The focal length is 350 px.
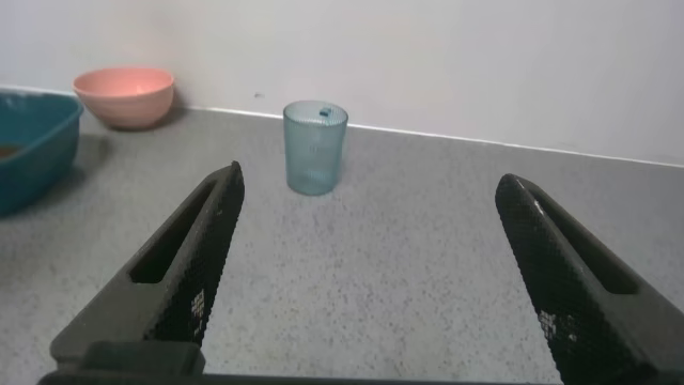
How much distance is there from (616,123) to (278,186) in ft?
2.173

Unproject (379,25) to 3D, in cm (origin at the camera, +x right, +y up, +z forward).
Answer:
(6.9, 29.2, 58.9)

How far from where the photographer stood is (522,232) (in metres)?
0.105

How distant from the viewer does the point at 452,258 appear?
418 millimetres

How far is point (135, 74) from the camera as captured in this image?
0.620 metres

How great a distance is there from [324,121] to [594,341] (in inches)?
17.81

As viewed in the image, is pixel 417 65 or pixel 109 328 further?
pixel 417 65

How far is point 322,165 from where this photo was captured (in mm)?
456

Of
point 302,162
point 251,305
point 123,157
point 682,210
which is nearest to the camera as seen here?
point 251,305

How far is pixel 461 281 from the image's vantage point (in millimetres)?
388

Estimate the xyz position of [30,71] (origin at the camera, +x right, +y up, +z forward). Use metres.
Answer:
(-0.587, 0.238, 0.652)

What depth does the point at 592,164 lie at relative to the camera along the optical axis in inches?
26.62

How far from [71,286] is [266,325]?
19.3 cm

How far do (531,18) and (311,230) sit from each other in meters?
0.512

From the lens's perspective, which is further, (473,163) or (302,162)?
(473,163)

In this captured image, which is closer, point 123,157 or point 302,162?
point 302,162

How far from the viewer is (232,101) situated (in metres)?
0.674

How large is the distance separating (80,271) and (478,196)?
51.7 cm

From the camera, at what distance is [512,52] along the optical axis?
0.606 m

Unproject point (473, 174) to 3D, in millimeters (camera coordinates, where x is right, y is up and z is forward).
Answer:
(228, 36, 588)

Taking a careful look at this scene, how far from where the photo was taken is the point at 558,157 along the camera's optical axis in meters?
0.682

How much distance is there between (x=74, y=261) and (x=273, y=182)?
24.9 centimetres

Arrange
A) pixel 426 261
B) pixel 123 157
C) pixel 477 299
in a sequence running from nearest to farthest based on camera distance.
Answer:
pixel 477 299
pixel 426 261
pixel 123 157
